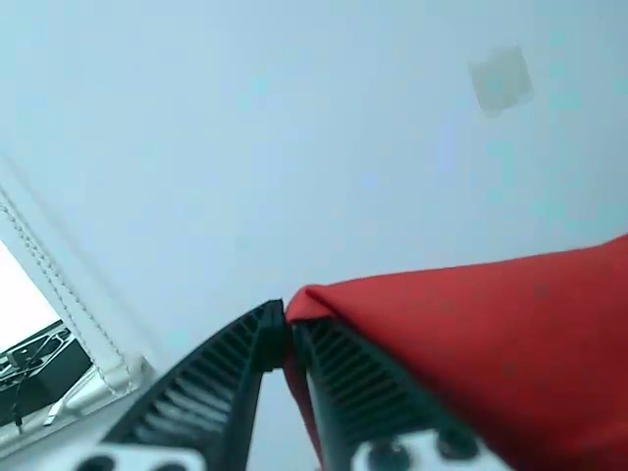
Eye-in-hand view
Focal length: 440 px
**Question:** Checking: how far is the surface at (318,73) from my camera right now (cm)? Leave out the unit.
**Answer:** 53.9

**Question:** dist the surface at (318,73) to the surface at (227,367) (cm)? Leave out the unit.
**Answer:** 49.5

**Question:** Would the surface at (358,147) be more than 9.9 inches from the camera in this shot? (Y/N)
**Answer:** Y

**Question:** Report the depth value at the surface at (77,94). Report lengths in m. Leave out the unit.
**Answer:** 0.508

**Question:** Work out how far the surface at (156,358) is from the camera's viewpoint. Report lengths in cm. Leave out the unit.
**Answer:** 56.5

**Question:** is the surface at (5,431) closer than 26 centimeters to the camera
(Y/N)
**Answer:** N

